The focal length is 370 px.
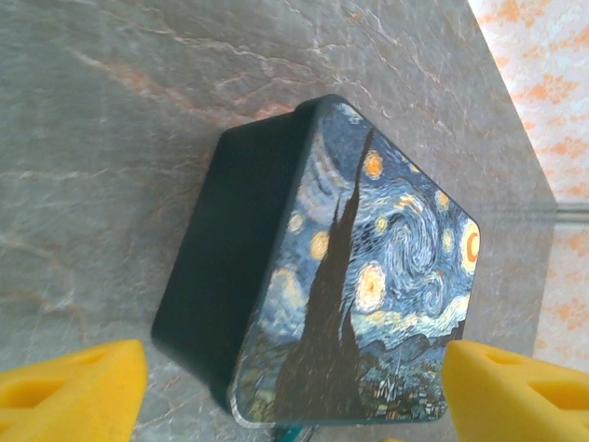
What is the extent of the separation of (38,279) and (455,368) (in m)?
0.151

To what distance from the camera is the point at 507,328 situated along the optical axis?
52.5 centimetres

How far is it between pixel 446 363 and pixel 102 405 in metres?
0.081

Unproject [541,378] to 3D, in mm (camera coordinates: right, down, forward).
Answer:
(48, 31, 71)

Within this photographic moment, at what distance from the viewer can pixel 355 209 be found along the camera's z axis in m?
0.156

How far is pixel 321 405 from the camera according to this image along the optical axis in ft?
0.483

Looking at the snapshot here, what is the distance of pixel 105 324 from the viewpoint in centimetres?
16.0

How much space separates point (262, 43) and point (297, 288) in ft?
0.496

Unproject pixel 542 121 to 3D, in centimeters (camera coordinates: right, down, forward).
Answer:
(37.7, -15.1, 55.7)

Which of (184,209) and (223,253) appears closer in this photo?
(223,253)

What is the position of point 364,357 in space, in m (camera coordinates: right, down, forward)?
(0.032, 0.062, 0.166)

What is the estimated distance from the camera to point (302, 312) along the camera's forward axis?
138 millimetres

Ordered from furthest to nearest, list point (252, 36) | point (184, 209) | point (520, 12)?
point (520, 12) > point (252, 36) > point (184, 209)

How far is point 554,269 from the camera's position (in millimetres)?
726

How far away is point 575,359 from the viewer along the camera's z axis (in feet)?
2.117

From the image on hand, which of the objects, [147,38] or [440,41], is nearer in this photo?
[147,38]

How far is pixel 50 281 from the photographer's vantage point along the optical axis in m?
0.145

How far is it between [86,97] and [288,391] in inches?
5.67

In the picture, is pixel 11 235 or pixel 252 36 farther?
pixel 252 36

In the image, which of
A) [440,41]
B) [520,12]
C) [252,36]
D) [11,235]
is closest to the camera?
[11,235]

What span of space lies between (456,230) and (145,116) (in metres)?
0.183

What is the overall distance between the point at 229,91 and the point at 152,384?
0.509 ft

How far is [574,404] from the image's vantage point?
7.1cm
